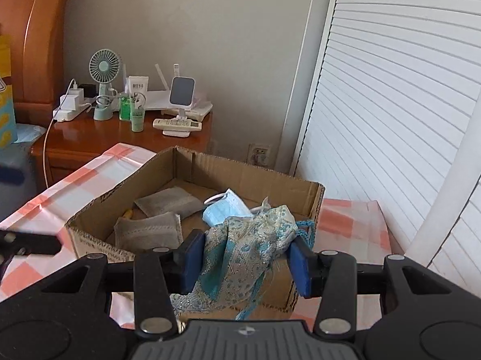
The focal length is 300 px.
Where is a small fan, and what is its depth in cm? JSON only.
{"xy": [106, 62], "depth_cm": 78.2}
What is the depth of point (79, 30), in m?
0.87
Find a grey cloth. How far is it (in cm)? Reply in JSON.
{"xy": [176, 200], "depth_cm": 42.4}
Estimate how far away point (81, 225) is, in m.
0.31
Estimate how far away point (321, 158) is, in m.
0.89
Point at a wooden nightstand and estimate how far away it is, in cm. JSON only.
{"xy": [81, 139], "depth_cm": 71.8}
